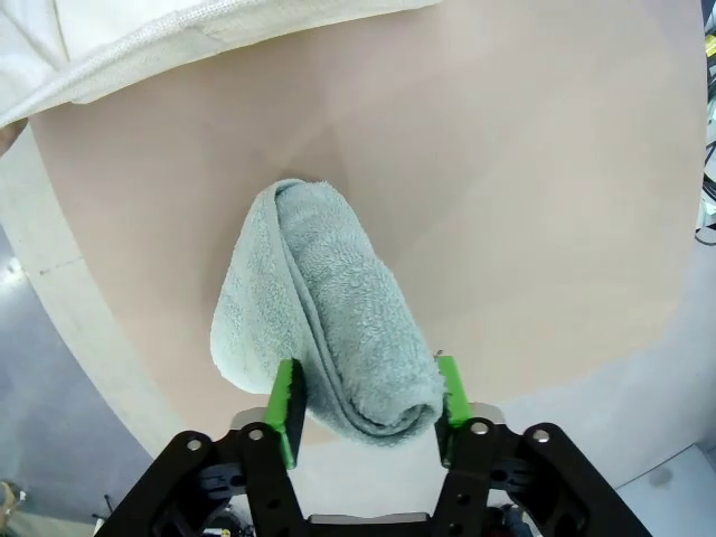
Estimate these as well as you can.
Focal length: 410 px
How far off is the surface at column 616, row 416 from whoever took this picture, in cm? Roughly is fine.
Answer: Approximately 202 centimetres
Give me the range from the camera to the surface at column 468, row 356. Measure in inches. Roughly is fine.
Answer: Approximately 15 inches
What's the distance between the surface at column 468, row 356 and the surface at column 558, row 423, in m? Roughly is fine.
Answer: Approximately 1.99 metres
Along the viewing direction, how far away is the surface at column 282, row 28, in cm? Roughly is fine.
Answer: Approximately 19 centimetres
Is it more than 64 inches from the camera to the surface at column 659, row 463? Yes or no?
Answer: Yes
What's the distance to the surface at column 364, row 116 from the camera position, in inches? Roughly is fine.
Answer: Approximately 10 inches
